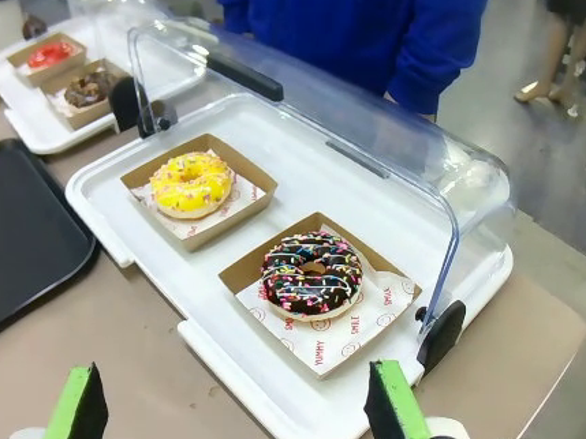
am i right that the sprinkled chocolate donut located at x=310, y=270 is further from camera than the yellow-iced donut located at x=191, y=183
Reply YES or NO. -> NO
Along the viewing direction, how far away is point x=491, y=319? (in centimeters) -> Maybe 44.9 cm.
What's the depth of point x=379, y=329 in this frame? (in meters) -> Somewhere near 0.420 m.
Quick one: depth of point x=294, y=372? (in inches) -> Roughly 16.2 in.
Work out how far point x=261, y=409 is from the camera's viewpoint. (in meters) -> Close to 0.370 m.
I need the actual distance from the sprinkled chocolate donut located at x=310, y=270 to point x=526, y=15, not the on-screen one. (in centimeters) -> Around 378.9 cm.
